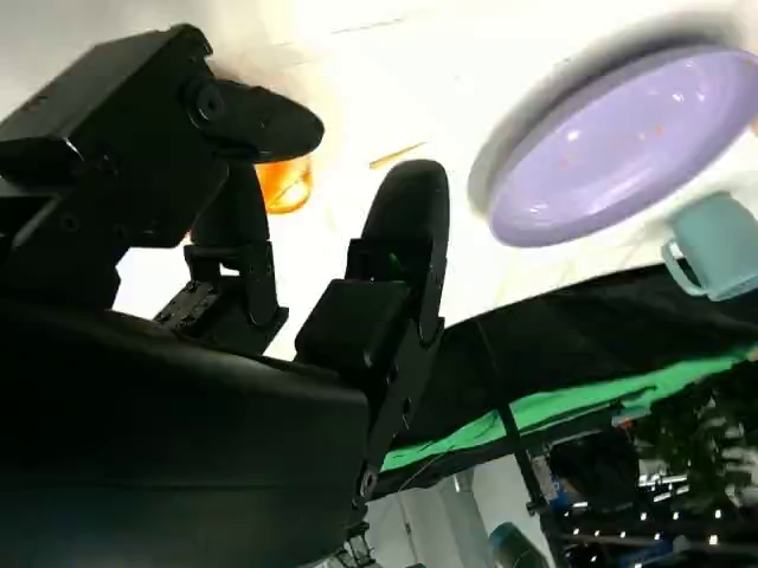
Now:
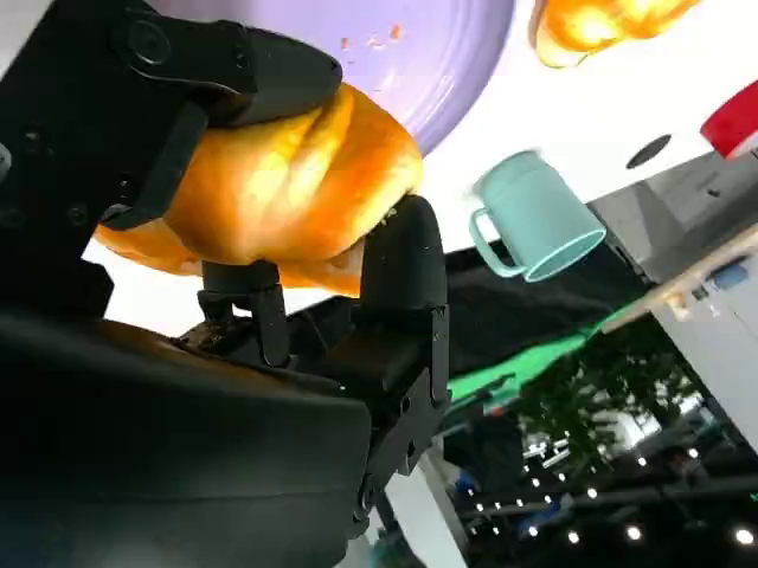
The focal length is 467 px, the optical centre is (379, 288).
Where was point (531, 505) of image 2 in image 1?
[636, 539]
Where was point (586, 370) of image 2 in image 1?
[719, 401]
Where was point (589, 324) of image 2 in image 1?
[744, 346]
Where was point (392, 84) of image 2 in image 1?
[645, 157]
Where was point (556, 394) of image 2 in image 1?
[681, 421]
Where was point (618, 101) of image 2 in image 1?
out of view
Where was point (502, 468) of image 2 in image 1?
[615, 488]
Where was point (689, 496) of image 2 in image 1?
out of view
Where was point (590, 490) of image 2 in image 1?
[711, 536]
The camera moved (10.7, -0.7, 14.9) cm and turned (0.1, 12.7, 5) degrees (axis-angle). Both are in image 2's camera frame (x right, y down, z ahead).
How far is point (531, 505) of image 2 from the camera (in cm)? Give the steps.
Same point in image 1: (636, 539)
Lens distortion: small
Corrected for the turn = (636, 539) rotated by (-0.1, -12.7, -5) degrees = (533, 500)
Disparity in y = 500 - 505 = -5 px, too small to triangulate
Depth ≈ 512.3 cm
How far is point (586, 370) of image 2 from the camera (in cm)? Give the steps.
Same point in image 1: (719, 401)
Lens distortion: small
Corrected for the turn = (719, 401) rotated by (-0.1, -12.7, -5) degrees = (588, 366)
Disparity in y = 366 - 370 = -4 px, too small to triangulate
Depth ≈ 374.7 cm
